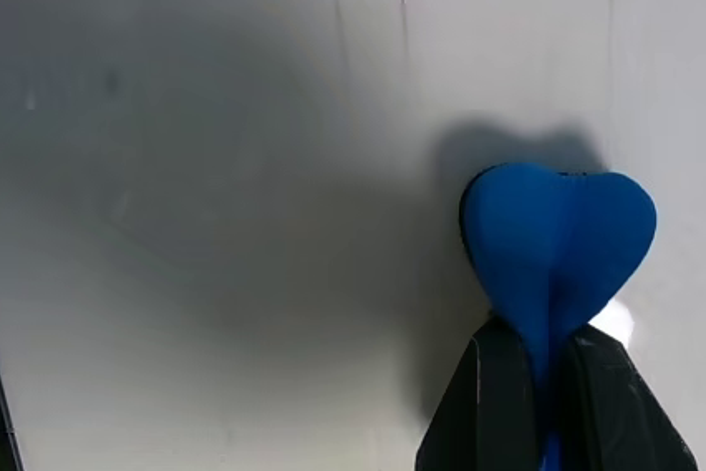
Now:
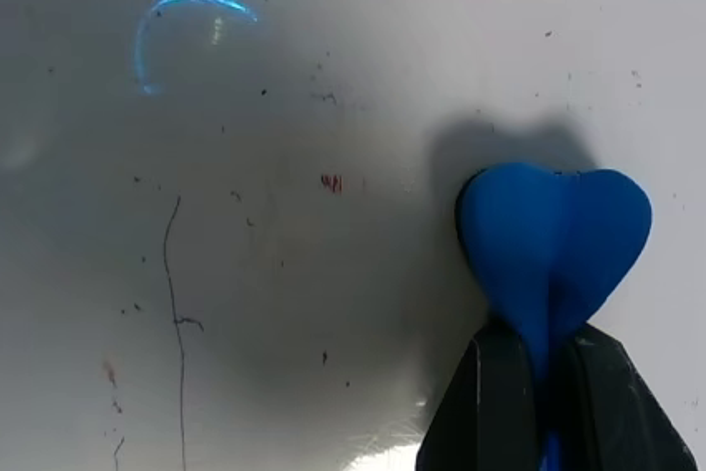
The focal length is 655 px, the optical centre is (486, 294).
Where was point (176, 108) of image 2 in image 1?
out of view
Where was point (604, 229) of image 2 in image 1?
moved
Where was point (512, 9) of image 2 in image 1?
out of view
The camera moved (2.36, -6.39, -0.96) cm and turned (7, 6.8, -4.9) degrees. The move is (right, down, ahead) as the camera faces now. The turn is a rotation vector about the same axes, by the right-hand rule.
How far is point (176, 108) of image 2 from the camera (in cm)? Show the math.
Same point in image 1: out of view, so can't triangulate
Depth ≈ 11.1 cm
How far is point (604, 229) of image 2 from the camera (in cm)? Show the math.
Same point in image 1: it moved, so can't triangulate
Depth ≈ 12.1 cm
